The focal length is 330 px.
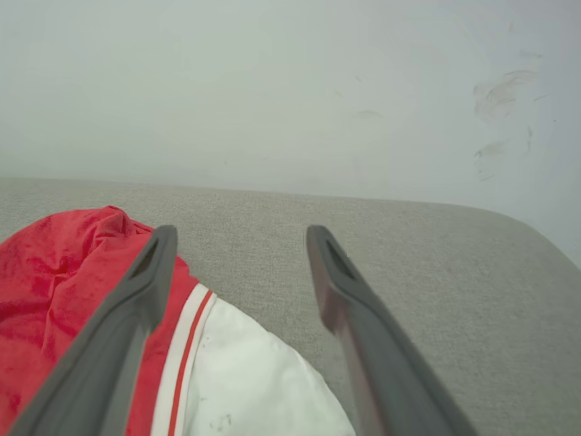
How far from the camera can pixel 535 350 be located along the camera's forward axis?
0.275m

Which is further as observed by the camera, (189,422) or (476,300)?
(476,300)

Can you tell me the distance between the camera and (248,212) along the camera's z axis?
1.276ft

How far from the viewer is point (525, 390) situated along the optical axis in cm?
24.5

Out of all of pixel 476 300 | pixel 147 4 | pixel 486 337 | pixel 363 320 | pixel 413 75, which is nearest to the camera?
pixel 363 320

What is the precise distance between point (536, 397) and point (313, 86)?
1.455 feet

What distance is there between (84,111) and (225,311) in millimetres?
498

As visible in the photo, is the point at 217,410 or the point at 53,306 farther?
the point at 53,306

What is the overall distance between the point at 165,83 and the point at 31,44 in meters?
0.228

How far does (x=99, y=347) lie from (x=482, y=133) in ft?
2.041

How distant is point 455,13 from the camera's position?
0.467 metres

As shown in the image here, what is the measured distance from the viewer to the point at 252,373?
206 millimetres

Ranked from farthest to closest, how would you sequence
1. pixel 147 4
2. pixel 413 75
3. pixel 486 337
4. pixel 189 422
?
pixel 413 75 > pixel 147 4 > pixel 486 337 > pixel 189 422

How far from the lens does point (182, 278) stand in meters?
0.235

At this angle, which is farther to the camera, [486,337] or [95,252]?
[486,337]

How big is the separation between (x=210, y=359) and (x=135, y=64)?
1.568 feet

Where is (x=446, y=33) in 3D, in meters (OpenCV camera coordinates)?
(0.214, -0.256, 0.480)

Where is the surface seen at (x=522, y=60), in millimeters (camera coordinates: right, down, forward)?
(325, -223, 501)

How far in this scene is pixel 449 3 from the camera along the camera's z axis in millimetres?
461

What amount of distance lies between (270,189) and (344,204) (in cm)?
20.7

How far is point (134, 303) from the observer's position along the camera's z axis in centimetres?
7.3

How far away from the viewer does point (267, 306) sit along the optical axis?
10.59 inches

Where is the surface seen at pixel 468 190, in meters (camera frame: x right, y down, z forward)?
(0.305, -0.047, 0.614)
